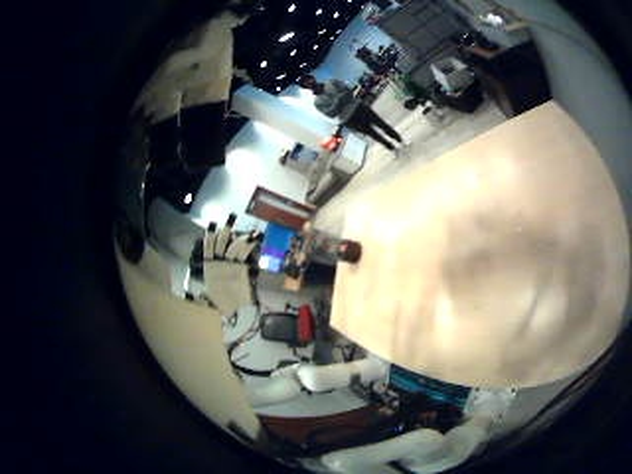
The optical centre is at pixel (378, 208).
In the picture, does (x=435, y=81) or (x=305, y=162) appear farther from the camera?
(x=305, y=162)

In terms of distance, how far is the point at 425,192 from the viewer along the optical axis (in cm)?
55.3

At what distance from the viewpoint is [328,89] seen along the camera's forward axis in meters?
1.35

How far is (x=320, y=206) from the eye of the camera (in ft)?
13.68

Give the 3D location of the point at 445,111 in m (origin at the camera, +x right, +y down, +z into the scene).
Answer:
(0.891, -1.323, 1.682)

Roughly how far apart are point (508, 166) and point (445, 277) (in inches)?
14.52

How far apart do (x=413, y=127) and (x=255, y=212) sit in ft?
13.60

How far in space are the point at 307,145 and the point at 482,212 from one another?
4.26 metres

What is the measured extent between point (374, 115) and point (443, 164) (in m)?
1.60

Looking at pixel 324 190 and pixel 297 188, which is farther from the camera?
pixel 297 188

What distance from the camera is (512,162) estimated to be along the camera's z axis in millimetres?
322

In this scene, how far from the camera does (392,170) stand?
82.48 inches

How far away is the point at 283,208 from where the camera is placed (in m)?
3.71

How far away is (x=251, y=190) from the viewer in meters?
3.19

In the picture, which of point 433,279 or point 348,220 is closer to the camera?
point 433,279

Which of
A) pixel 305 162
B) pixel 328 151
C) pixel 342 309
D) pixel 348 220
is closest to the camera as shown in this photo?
pixel 342 309

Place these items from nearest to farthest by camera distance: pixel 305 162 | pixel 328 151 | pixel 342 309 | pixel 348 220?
pixel 342 309 → pixel 348 220 → pixel 328 151 → pixel 305 162

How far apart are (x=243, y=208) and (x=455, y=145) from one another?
4590 millimetres

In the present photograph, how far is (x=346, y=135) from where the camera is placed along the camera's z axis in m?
3.17

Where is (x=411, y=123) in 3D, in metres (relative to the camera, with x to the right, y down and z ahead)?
(0.525, -1.405, 2.198)

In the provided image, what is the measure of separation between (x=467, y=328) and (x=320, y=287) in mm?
2792

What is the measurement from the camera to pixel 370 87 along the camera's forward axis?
4582 millimetres

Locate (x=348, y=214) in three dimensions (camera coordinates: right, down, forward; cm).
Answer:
(-21.5, 3.8, 100.4)
